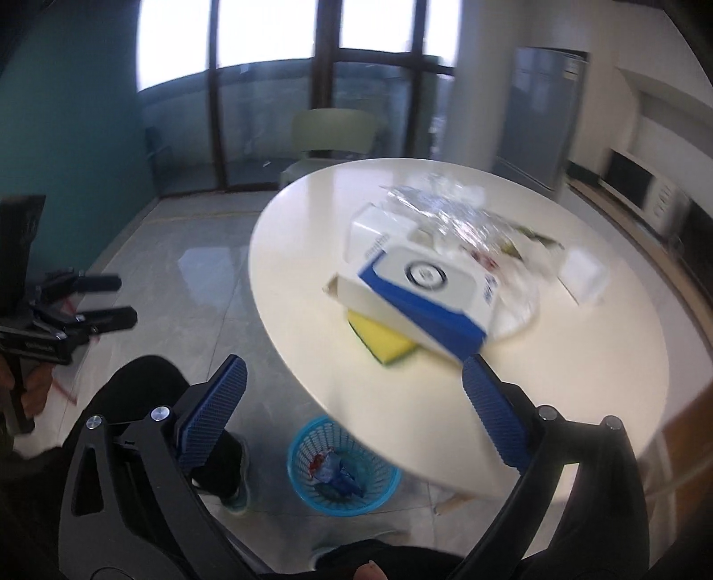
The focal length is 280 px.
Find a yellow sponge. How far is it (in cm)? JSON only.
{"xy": [387, 345], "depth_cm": 21.1}
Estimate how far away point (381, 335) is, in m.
0.215
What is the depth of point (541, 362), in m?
0.226
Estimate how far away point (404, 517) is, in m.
0.600
